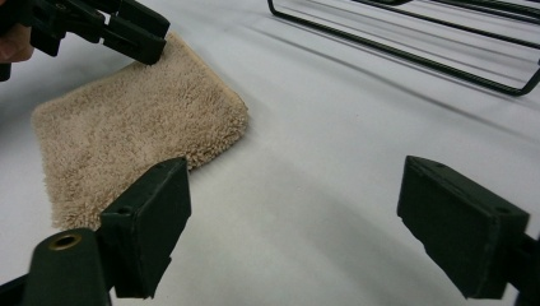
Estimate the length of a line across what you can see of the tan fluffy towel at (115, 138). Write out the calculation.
True span ≈ 13.0 cm
Edge pixels: (45, 180), (218, 77)
Span in the image = √((218 − 45)² + (180 − 77)²) = 201 px
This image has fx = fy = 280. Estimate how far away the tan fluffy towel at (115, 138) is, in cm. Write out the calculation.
Distance = focal length × true span ÷ span in the image = 280 × 13.0 ÷ 201 = 18.1 cm
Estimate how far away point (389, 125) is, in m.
0.165
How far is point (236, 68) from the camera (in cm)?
22.3
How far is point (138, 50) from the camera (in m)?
0.212
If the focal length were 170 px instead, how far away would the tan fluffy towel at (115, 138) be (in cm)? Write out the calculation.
Distance = focal length × true span ÷ span in the image = 170 × 13.0 ÷ 201 = 11.0 cm
